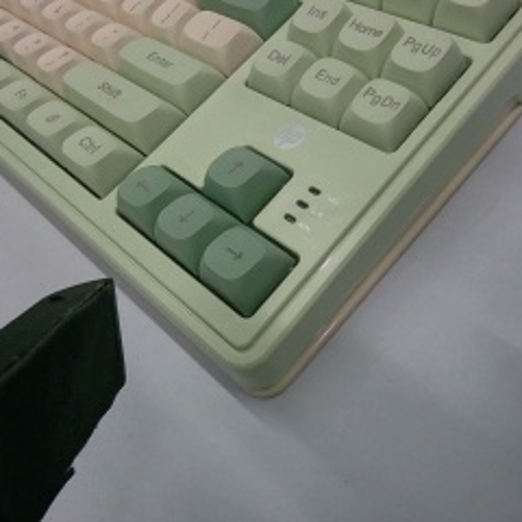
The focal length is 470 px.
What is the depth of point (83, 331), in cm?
7.7
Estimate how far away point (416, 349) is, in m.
0.12
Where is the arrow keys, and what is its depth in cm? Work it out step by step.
Location: (209, 222)
Edges: (170, 253), (210, 204)
Size in pixels = √((210 - 170)² + (253 - 204)²) = 63 px
True size ≈ 1.6 cm
Depth = focal length · true size / size in pixels = 470 · 1.6 / 63 = 11.9 cm
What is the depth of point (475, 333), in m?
0.12
